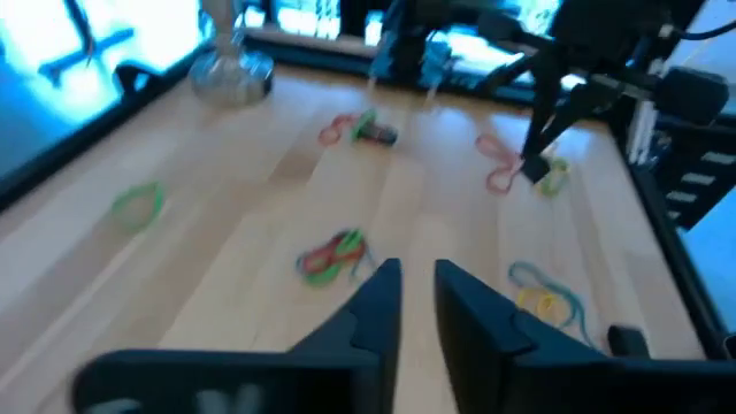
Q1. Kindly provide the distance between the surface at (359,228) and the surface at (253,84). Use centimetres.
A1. 31.9

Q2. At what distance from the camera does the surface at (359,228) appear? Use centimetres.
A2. 41.6

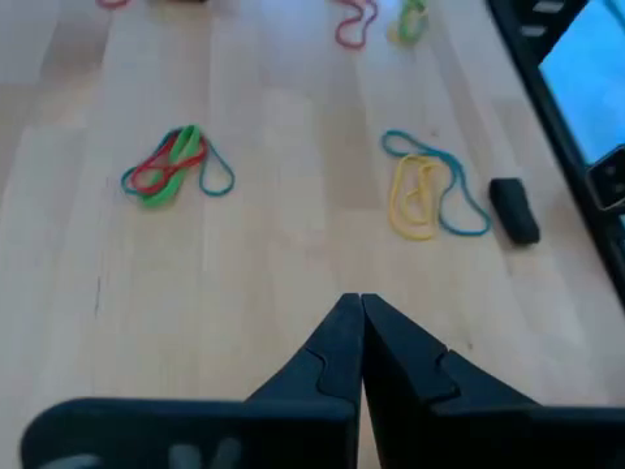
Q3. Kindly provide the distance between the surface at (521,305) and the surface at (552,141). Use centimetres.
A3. 19.4

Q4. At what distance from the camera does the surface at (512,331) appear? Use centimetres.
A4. 31.1

